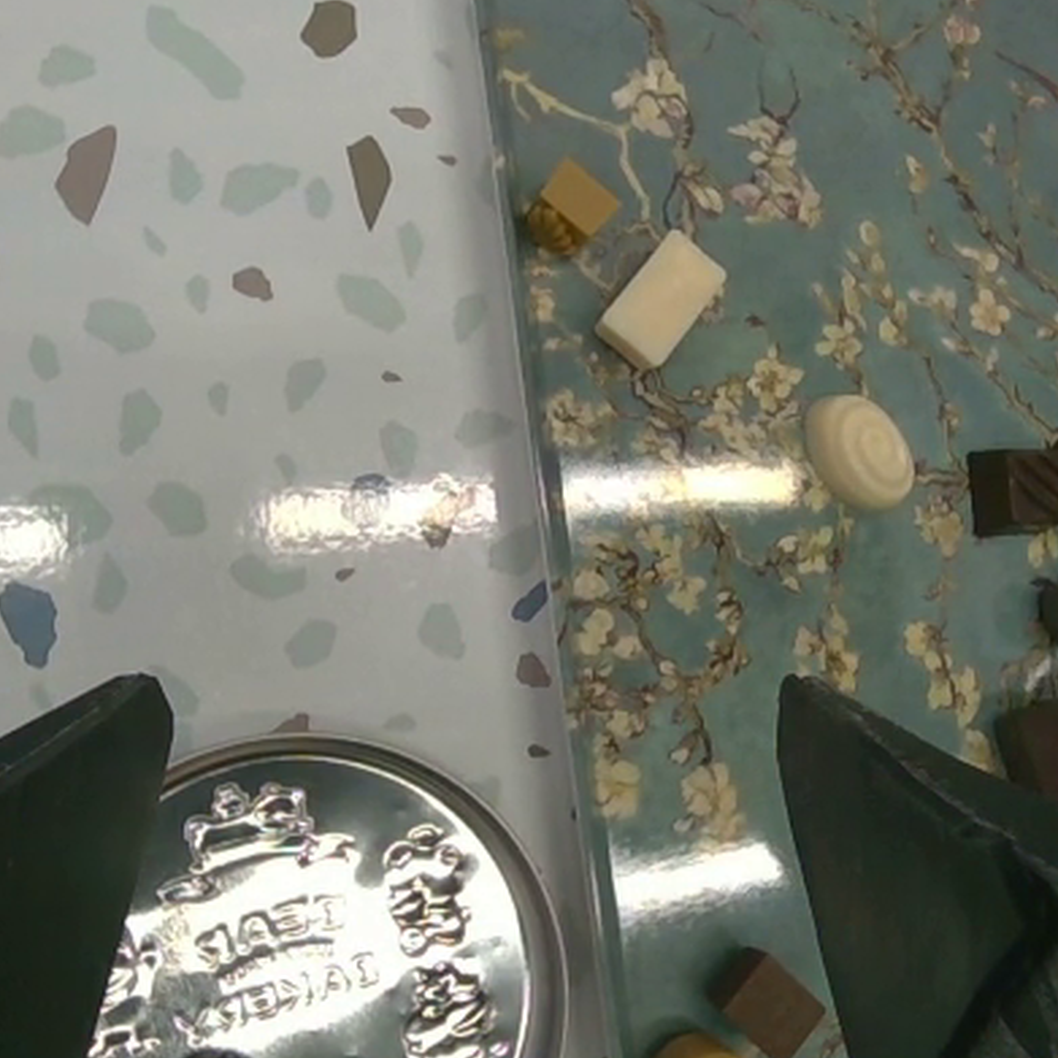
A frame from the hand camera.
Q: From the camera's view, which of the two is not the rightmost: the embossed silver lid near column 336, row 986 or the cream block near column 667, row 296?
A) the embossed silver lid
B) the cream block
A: A
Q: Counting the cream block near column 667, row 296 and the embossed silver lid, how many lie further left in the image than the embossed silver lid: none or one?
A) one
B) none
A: B
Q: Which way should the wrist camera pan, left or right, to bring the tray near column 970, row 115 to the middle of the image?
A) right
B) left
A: A
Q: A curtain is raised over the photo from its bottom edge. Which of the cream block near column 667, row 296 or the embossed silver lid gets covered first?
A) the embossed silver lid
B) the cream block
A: A
